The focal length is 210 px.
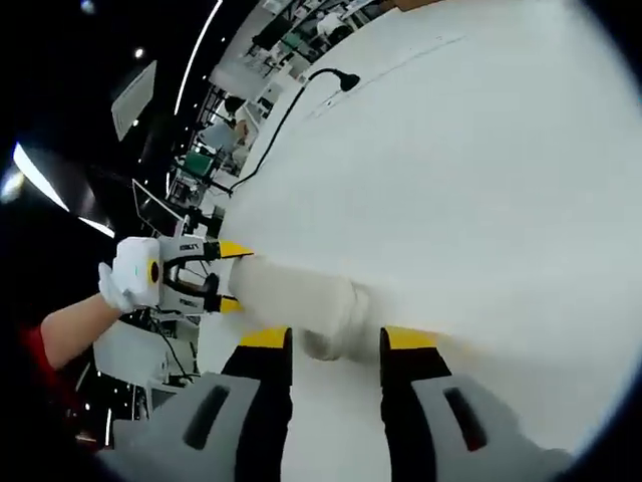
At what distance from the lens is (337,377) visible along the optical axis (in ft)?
0.440

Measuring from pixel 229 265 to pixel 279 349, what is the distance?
387 mm

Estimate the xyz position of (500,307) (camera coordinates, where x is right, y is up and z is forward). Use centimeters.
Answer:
(8.7, -3.8, 7.9)

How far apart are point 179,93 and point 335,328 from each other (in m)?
6.396

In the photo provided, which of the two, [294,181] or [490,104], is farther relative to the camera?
[294,181]

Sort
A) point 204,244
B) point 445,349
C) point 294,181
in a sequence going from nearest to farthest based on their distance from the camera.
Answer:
point 445,349, point 204,244, point 294,181

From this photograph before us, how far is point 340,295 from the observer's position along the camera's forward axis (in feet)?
0.395

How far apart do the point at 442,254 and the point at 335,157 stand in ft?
0.589

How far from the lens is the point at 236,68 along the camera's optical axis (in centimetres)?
408.4

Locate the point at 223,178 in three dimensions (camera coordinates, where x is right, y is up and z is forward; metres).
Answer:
(-1.123, 0.579, 1.937)

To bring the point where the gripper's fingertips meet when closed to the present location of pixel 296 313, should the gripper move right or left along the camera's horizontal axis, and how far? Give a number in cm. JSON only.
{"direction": "left", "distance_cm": 3.7}

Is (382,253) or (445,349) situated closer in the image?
(445,349)

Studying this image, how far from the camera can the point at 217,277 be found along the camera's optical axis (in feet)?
1.446

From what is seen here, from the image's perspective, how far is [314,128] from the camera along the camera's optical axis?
0.339 m

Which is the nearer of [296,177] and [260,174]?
[296,177]

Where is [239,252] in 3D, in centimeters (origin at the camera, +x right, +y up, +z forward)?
(-12.3, -2.4, 26.2)

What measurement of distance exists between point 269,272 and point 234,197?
520 millimetres

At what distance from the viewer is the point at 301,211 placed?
0.850ft

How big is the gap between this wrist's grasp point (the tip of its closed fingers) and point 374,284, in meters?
0.033

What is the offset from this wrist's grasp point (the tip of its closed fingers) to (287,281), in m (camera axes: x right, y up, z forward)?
(-0.049, 0.015, 0.046)

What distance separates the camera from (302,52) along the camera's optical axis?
9.888 ft

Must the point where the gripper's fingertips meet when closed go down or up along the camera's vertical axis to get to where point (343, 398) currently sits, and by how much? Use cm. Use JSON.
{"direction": "down", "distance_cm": 6.6}

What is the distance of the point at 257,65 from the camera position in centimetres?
429.6

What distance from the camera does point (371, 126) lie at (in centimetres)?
21.6

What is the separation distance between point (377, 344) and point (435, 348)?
0.051 metres

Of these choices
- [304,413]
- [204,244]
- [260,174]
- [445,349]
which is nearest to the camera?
[445,349]

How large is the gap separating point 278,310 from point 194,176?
1.899 meters
